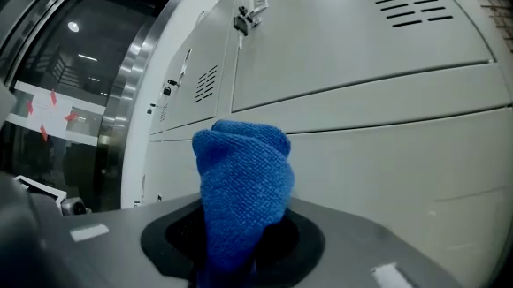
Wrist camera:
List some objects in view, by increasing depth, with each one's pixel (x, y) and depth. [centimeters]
1. black padlock: [240, 24], 13.8 cm
2. gray metal locker: [179, 176], 23.5 cm
3. gray metal locker: [153, 172], 39.7 cm

